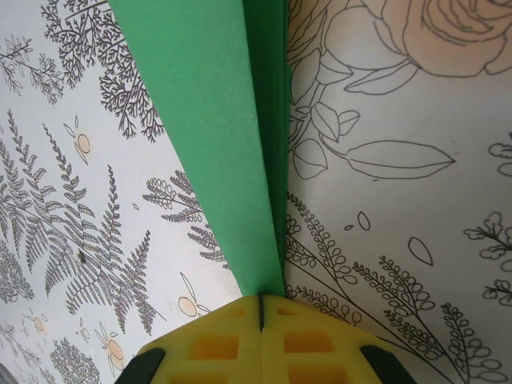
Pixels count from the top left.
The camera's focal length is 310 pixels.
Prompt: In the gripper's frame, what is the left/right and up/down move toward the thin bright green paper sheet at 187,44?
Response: 1.8 cm left, 7.2 cm up

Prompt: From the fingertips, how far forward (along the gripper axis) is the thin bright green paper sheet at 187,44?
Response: 1.4 cm

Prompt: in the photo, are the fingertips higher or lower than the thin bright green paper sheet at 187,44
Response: lower

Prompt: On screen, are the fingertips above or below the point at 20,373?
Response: above

